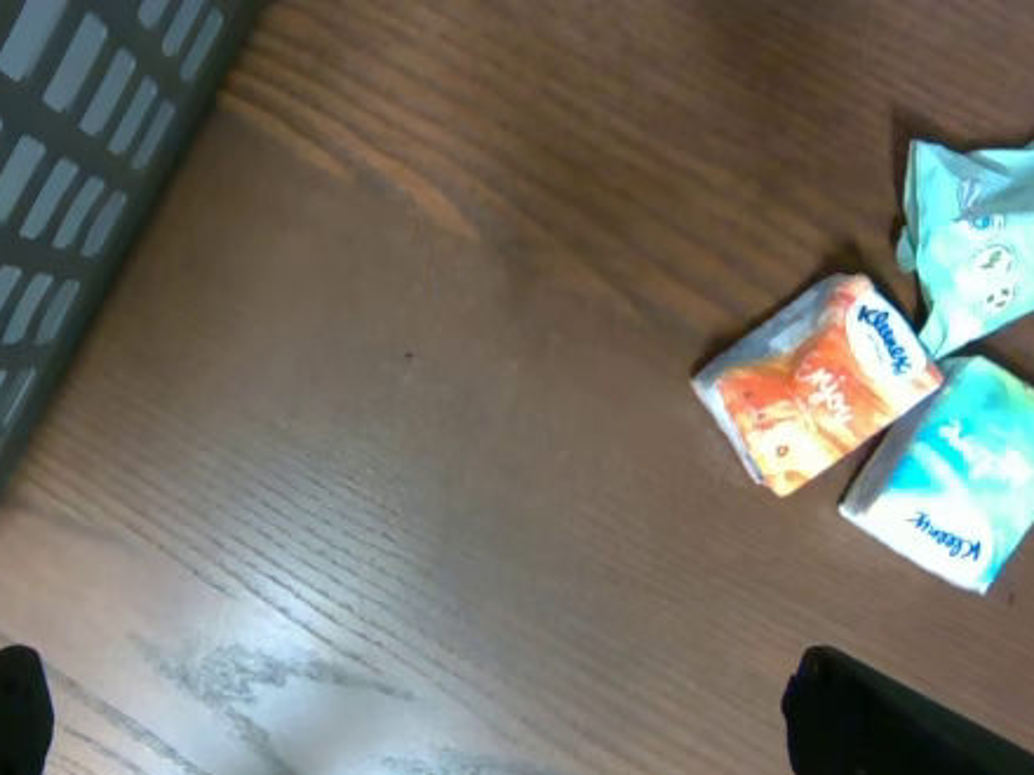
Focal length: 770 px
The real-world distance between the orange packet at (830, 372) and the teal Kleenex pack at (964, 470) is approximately 6 centimetres.
